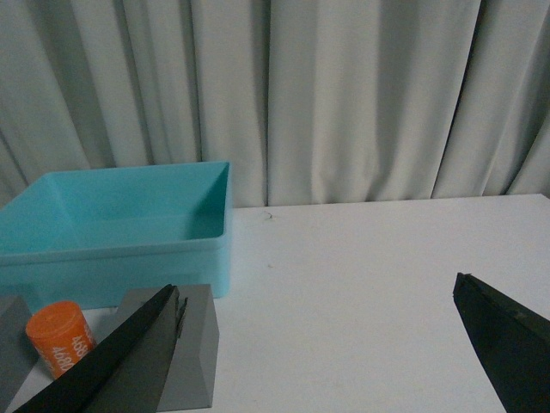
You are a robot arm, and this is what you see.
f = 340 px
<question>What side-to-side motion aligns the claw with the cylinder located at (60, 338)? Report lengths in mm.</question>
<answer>207 mm left.</answer>
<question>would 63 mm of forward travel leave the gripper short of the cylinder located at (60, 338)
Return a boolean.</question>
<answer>True</answer>
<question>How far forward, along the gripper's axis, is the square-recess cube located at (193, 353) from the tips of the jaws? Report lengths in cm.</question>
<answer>About 11.3 cm.</answer>
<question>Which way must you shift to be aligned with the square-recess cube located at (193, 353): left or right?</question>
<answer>Left.</answer>
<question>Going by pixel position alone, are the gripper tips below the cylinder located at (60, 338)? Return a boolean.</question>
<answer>False.</answer>
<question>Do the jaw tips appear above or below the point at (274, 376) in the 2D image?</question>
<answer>Above.</answer>
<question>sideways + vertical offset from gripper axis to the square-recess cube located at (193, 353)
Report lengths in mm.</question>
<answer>78 mm left; 180 mm down.</answer>
